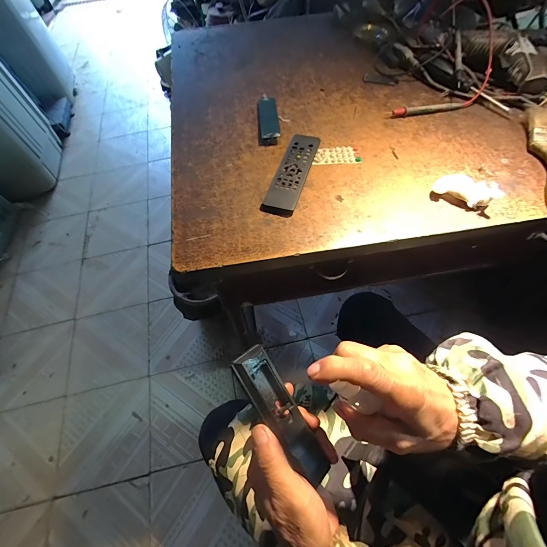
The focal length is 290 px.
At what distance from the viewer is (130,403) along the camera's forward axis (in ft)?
3.284

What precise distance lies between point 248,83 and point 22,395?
4.121ft

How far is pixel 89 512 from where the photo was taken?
846mm

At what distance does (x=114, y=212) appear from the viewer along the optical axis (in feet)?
4.937

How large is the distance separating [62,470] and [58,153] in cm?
166.9

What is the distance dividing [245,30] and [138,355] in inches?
41.43

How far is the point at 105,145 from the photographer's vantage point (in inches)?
72.23

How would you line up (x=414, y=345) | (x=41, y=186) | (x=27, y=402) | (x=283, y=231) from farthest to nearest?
(x=41, y=186)
(x=27, y=402)
(x=414, y=345)
(x=283, y=231)

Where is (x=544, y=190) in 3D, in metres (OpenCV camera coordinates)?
(0.341, -0.105, 0.366)

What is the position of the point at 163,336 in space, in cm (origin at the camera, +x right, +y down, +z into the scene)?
(-42.8, 24.4, 112.7)

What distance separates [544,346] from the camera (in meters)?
0.984

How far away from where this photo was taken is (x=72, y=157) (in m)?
1.759

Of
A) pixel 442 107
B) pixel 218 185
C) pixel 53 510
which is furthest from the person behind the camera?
pixel 53 510

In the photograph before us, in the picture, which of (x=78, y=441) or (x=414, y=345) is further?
(x=78, y=441)

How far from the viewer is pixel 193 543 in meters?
0.804

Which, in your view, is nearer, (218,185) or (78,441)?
(218,185)

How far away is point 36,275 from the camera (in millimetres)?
1302

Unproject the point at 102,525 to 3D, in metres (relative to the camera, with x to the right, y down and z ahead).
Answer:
(-0.489, 0.719, 0.830)

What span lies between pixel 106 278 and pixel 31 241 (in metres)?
0.493

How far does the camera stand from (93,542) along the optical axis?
81.0cm

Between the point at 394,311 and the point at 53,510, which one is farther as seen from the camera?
the point at 53,510

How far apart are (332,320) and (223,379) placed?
45.6 centimetres

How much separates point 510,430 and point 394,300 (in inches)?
37.59
